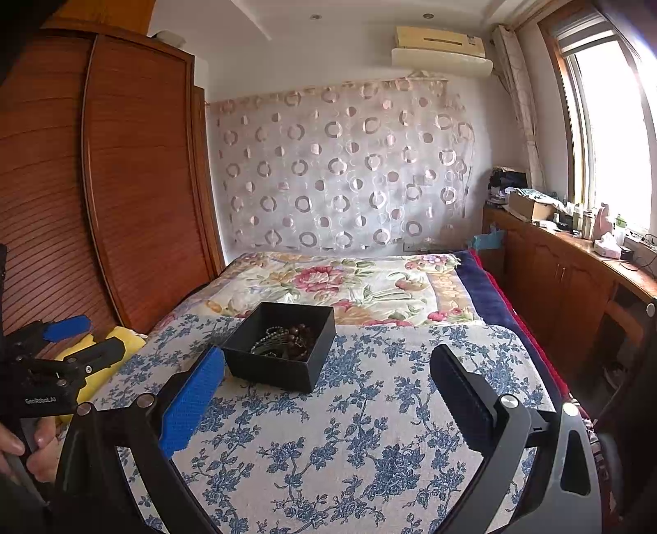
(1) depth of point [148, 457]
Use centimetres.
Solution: About 4.0cm from the camera.
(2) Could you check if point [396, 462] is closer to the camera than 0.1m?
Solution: No
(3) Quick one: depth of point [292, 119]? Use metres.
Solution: Estimated at 1.839m.
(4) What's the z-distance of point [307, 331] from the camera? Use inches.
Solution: Its depth is about 14.5in.
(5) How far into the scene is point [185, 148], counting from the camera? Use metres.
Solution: Around 1.100m.
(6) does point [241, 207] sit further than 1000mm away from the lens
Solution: Yes
